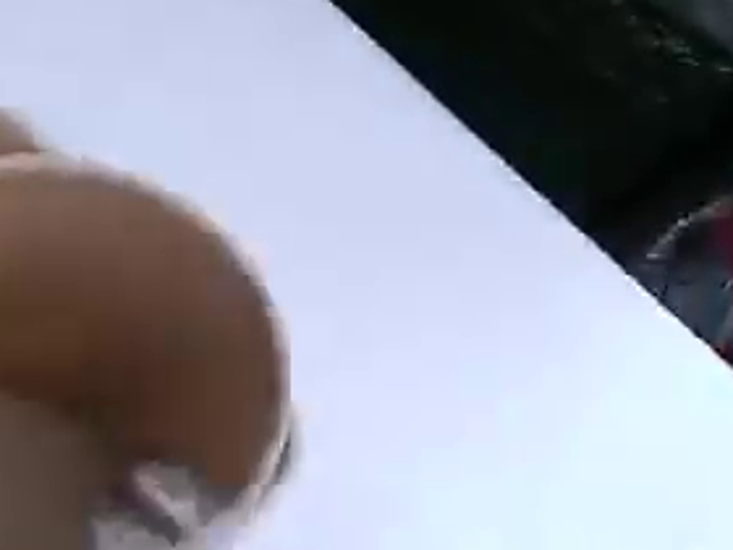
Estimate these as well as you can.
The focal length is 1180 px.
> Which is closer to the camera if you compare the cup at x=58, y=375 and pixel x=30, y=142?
Pixel x=30, y=142
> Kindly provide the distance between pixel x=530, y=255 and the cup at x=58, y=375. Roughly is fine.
0.21 metres
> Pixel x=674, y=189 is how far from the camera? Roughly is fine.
0.75 metres
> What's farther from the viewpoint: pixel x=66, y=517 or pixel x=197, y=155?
Pixel x=197, y=155
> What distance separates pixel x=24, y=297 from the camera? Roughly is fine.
0.29 metres
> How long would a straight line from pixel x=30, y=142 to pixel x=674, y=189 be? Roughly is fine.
0.56 metres
